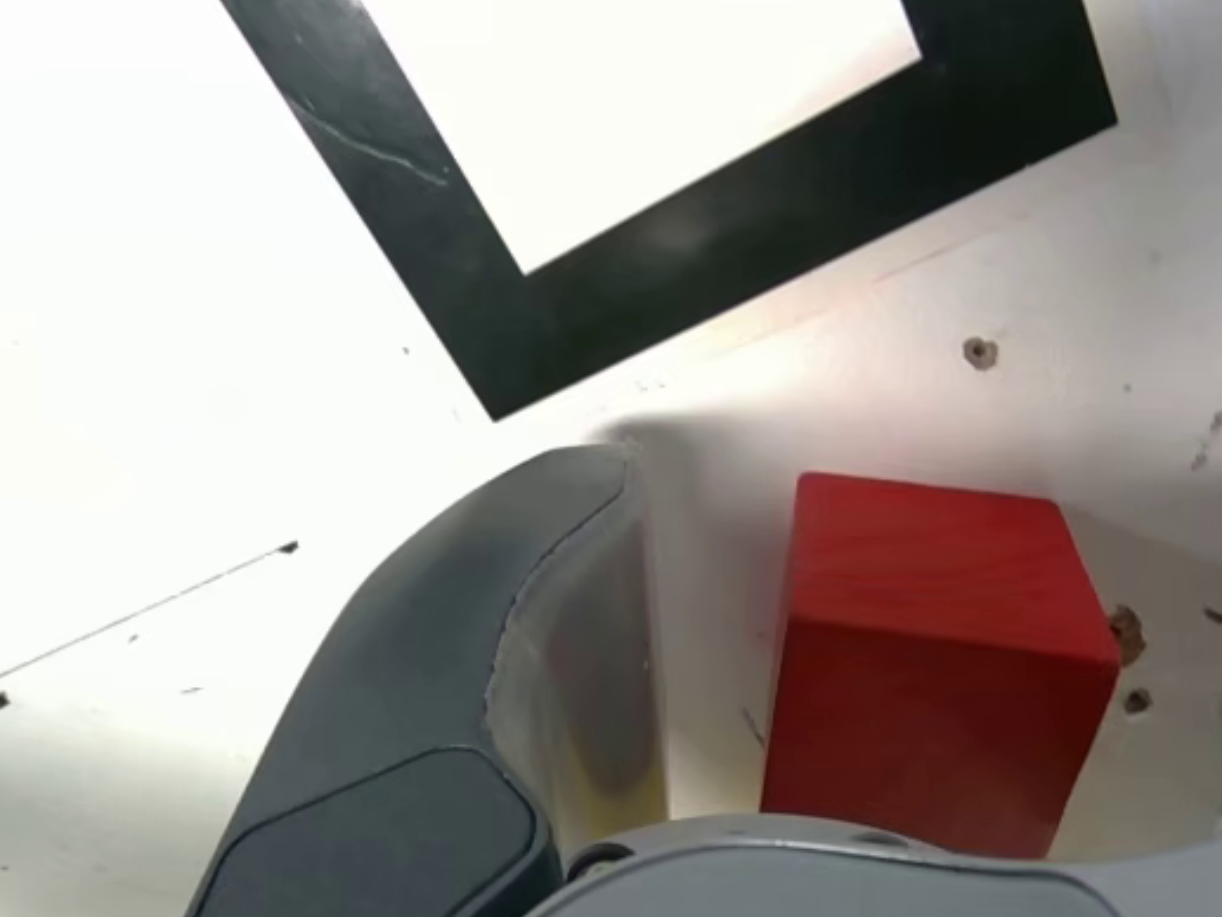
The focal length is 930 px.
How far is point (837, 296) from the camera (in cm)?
13.1
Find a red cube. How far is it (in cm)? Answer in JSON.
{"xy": [932, 665], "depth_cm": 11.0}
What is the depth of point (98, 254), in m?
0.150
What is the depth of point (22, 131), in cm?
14.1
